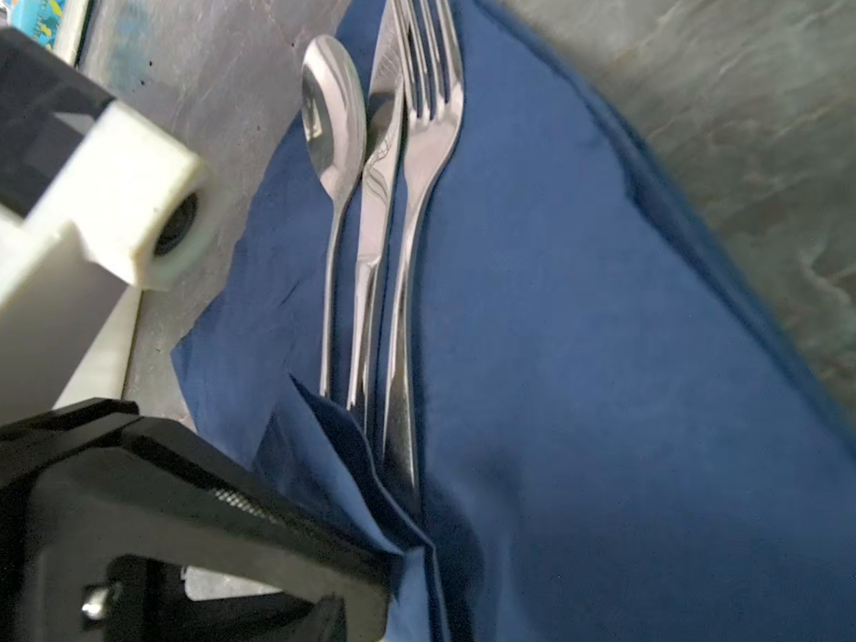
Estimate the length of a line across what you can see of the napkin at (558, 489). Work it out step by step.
Actual size ≈ 11.5 cm
Edge pixels: (389, 637), (766, 309)
Size in the image = √((766 − 389)² + (637 − 309)²) = 500 px
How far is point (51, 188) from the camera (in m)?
0.094
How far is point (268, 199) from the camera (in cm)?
19.0
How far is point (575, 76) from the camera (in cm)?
10.4
